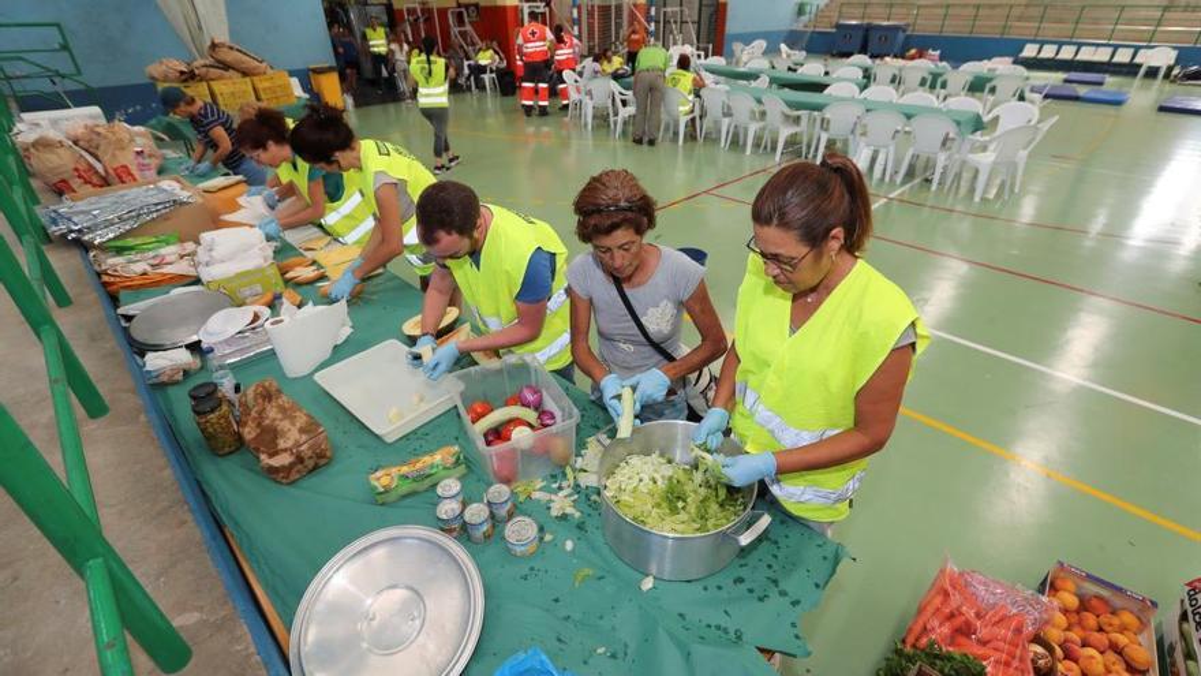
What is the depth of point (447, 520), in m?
1.546
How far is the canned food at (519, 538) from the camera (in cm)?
151.8
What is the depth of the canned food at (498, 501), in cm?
159.1
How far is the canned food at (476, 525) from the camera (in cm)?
154.6
